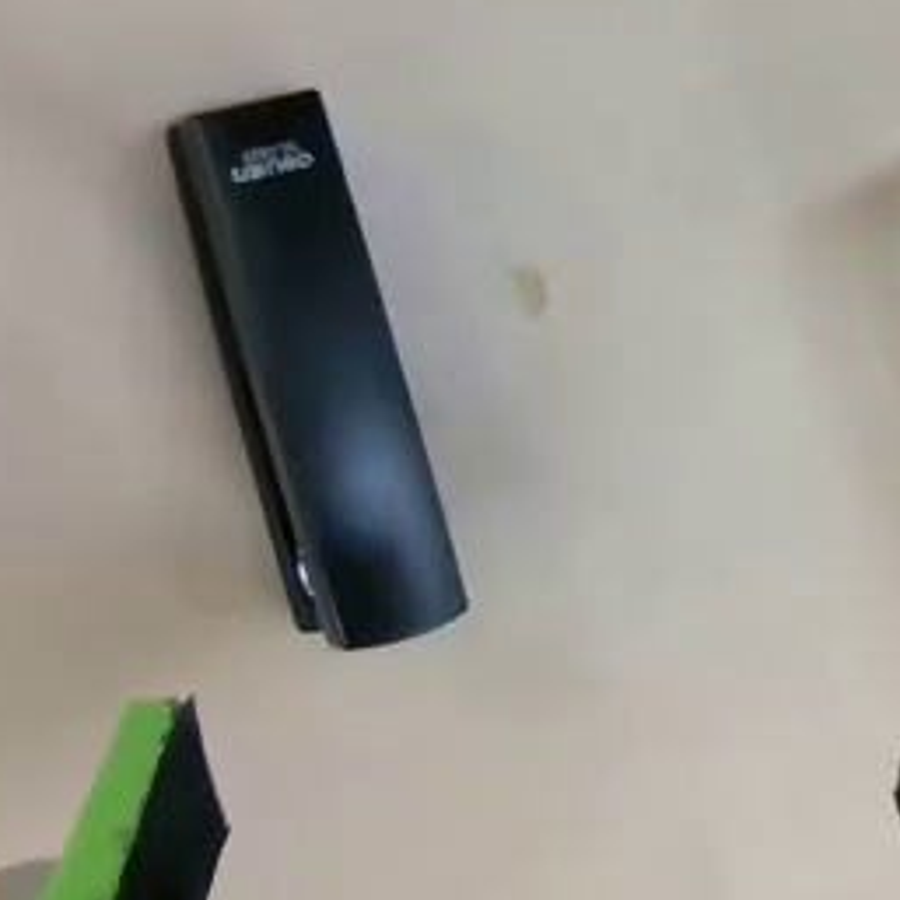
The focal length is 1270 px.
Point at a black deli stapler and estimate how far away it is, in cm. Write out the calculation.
Position in the image: (327, 418)
Endpoints: (241, 106), (389, 643)
Apparent size = sqrt((389 - 241)**2 + (643 - 106)**2) = 557 px
True size ~ 11.0 cm
Distance = focal length * true size / apparent size = 1270 * 11.0 / 557 = 25.1 cm
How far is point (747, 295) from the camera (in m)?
0.318
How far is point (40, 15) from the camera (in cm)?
26.9
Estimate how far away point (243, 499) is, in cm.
29.1
